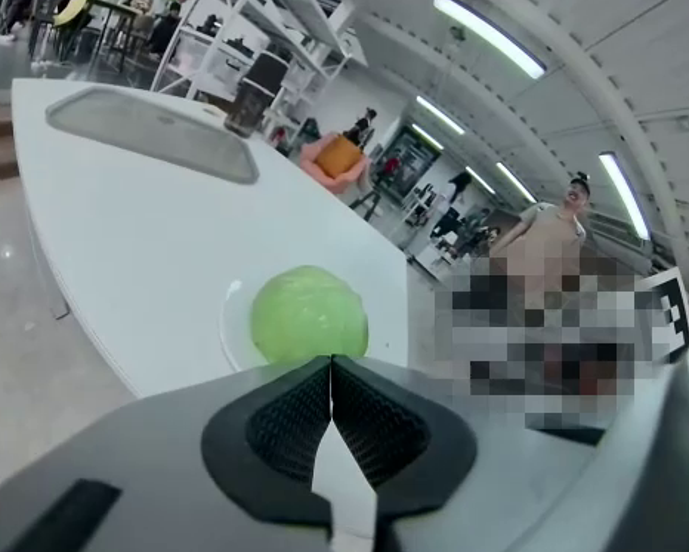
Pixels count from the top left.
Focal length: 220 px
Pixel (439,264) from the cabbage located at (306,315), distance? ~3.72 meters
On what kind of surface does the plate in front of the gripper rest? A white tabletop
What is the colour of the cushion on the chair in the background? The cushion on the chair is orange.
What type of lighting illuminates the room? Bright linear ceiling lights
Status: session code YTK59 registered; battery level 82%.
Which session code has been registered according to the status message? YTK59
